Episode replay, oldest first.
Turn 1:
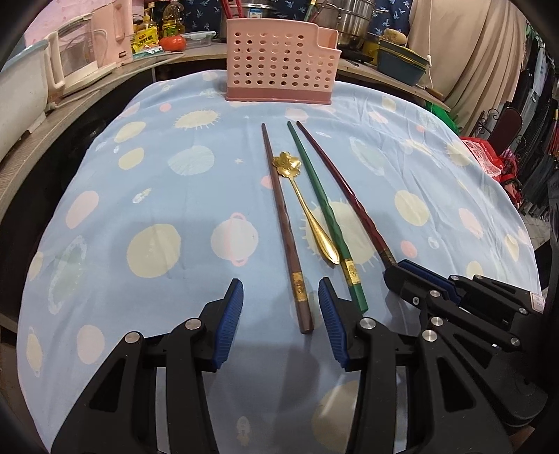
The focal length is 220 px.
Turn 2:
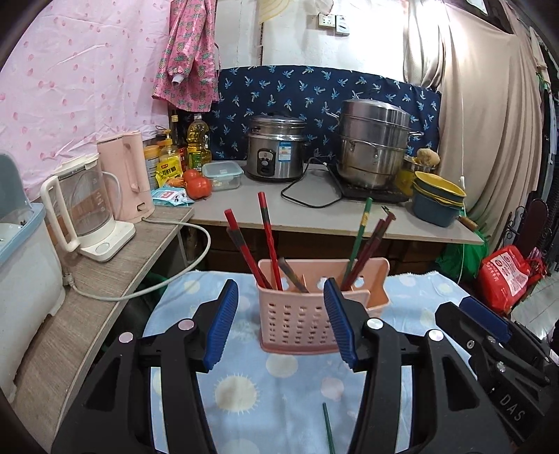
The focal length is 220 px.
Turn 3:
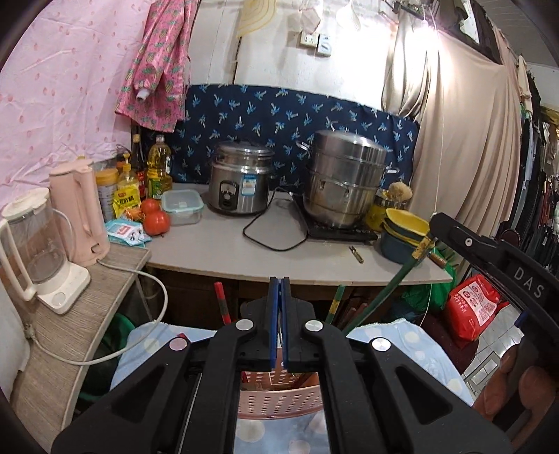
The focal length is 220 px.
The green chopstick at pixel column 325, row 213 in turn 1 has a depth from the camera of 176 millimetres.
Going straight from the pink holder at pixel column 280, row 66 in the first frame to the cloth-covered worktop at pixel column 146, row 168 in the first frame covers 248 millimetres.
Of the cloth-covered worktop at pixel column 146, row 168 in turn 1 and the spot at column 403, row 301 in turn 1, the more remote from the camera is the cloth-covered worktop at pixel column 146, row 168 in turn 1.
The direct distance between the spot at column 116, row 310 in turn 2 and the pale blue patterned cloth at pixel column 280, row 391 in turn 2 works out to 297 millimetres.
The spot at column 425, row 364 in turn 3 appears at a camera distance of 314 millimetres.
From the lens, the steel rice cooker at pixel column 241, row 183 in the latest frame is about 733 millimetres away.
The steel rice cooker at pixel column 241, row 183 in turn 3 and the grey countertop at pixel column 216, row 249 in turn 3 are 255 millimetres apart.
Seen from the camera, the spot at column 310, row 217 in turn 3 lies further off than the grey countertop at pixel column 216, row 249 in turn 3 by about 188 millimetres.
